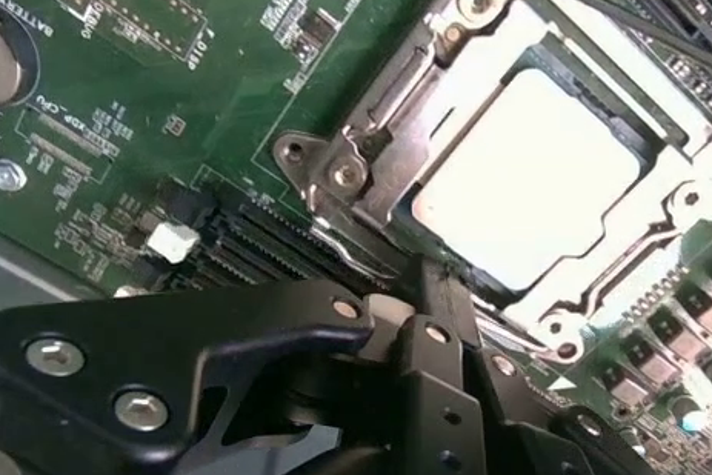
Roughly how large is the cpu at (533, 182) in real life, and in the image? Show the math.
Real span: about 4.4 cm
Endpoints: (470, 260), (591, 113)
Span in the image = sqrt((591 - 470)^2 + (260 - 113)^2) = 190 px
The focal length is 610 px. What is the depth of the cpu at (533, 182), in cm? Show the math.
Distance from the camera = focal length * real span / span in the image = 610 * 4.4 / 190 = 14.1 cm
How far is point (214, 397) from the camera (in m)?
0.094
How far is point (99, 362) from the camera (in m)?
0.074
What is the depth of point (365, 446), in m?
0.089
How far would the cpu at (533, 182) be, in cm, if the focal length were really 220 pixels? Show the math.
Distance from the camera = focal length * real span / span in the image = 220 * 4.4 / 190 = 5.1 cm
